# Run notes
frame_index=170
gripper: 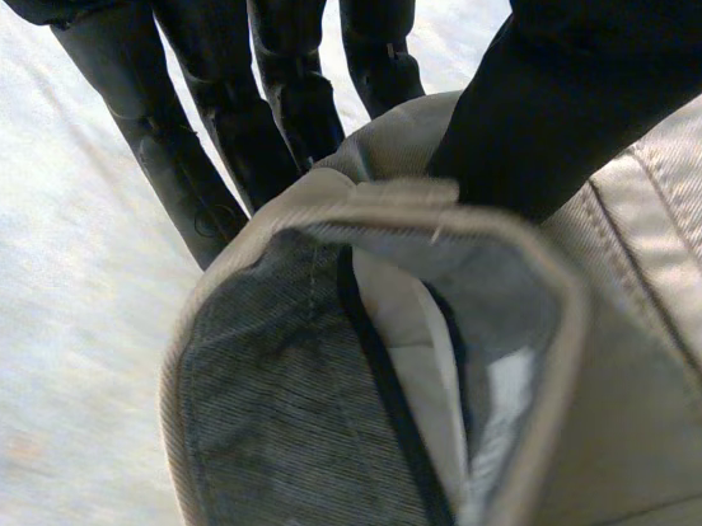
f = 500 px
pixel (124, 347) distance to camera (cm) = 62.3
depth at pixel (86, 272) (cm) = 64.1
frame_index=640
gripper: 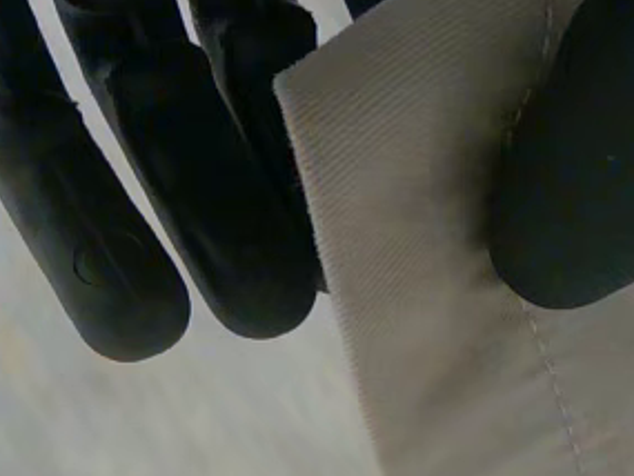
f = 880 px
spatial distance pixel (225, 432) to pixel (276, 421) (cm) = 3.5
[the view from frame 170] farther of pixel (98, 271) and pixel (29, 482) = pixel (98, 271)
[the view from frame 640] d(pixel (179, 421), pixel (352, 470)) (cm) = 12.1
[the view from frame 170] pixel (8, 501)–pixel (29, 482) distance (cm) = 2.5
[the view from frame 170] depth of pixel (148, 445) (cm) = 59.3
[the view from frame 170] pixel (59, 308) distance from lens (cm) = 61.8
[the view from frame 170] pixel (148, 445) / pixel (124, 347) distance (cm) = 12.3
